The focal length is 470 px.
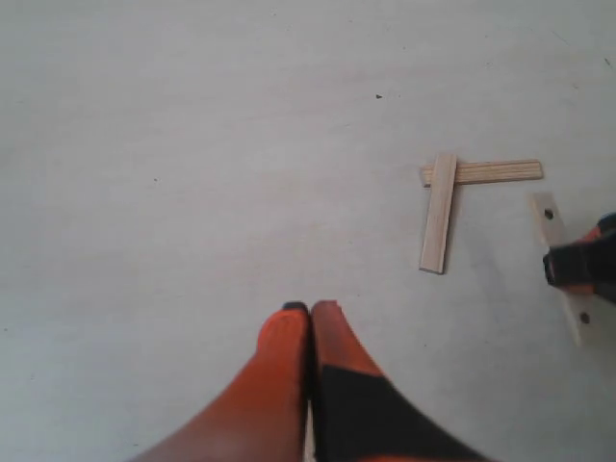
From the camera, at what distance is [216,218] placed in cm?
38.9

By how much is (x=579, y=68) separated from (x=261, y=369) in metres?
0.548

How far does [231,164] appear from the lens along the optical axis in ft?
1.360

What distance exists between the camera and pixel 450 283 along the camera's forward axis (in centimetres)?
38.1

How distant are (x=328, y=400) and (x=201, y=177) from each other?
0.348 metres

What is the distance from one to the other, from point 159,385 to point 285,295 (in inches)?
4.23

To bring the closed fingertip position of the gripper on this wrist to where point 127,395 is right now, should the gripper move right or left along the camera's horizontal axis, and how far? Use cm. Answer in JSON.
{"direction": "left", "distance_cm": 12.2}

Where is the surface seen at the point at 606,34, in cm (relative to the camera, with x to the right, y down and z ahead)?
(33.8, -19.8, 53.8)

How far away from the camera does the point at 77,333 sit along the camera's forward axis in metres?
0.338

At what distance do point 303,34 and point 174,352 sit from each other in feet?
1.108

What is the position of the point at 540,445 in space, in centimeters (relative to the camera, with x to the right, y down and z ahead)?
(16.2, 16.3, 33.2)

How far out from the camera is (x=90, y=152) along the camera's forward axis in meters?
0.407

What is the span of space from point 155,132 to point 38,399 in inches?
8.90

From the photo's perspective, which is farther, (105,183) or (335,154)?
(335,154)

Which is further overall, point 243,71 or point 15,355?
point 243,71

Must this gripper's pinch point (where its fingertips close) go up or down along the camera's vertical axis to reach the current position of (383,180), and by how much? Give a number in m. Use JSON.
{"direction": "up", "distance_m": 0.058}

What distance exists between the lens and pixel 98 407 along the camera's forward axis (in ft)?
1.042

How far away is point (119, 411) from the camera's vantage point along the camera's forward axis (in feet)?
1.043

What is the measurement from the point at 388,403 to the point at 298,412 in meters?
0.014

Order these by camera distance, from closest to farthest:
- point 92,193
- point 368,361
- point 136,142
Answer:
point 368,361, point 92,193, point 136,142

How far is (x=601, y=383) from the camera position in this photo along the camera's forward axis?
1.168 feet

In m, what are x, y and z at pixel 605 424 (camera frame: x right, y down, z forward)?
(0.215, 0.155, 0.343)

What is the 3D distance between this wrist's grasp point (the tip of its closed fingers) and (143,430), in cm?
24.9

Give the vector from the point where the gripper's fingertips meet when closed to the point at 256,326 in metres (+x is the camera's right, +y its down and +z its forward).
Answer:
(-0.039, 0.055, 0.231)

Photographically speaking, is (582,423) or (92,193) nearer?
(582,423)

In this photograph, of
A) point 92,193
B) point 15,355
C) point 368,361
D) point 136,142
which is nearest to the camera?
point 368,361

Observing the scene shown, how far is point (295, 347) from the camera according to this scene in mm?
91
